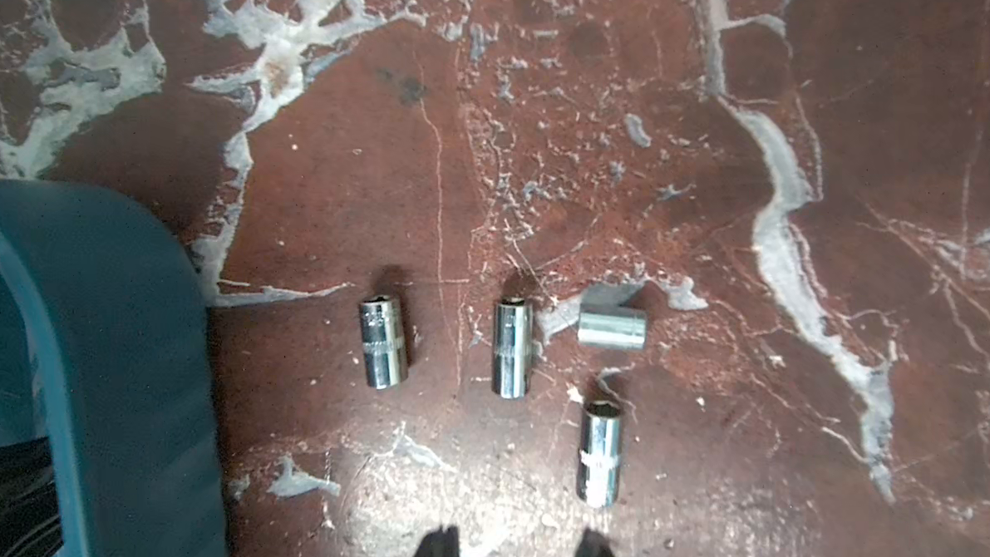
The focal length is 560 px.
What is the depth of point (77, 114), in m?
0.186
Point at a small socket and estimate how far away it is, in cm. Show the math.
Pixel: (381, 308)
Edge pixels: (379, 295), (388, 386)
Apparent size = sqrt((388 - 379)**2 + (386 - 295)**2) = 91 px
Actual size ~ 2.6 cm
Depth = focal length * actual size / apparent size = 560 * 2.6 / 91 = 16.0 cm
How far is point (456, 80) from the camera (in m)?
0.166
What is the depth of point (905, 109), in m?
0.150
